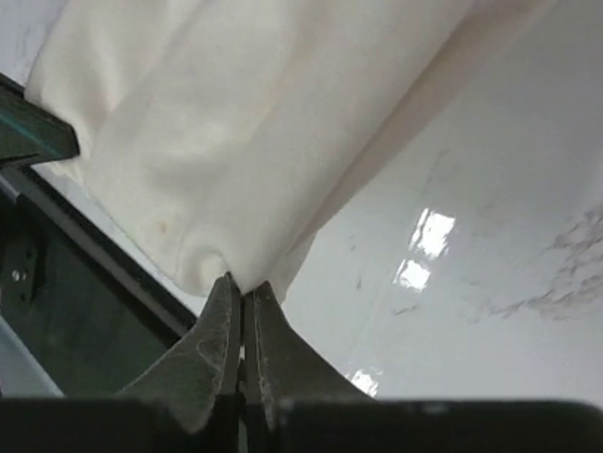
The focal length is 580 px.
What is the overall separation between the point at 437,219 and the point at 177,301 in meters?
0.169

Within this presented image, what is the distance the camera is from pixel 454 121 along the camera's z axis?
210 mm

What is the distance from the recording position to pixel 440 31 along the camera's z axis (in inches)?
5.82

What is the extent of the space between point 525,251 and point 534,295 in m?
0.016

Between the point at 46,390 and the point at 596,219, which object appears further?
the point at 46,390

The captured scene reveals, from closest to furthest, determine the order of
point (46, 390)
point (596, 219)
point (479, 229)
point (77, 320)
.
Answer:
point (596, 219) < point (479, 229) < point (77, 320) < point (46, 390)

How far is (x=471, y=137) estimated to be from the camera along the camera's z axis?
0.208 m

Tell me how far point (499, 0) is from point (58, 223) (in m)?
0.332

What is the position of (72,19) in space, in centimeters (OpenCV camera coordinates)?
(-9.4, -8.5, 22.8)

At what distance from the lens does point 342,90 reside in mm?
148

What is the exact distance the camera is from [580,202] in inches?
7.51

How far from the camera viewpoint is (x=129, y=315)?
356mm

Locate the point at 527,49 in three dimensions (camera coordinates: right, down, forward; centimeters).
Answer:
(7.3, -5.8, 19.2)

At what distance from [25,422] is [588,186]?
19.0cm

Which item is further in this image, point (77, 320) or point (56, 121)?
point (77, 320)

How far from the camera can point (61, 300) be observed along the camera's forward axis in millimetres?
402

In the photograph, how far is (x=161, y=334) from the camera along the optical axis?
0.342 meters

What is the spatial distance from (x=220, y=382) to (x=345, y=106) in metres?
0.087

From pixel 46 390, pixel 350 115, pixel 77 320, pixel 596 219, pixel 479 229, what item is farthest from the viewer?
pixel 46 390

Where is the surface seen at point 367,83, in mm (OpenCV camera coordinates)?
(17, -36, 146)

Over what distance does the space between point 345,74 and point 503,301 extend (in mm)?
110

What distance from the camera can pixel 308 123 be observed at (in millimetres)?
150

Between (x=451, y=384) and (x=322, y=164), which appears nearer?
(x=322, y=164)
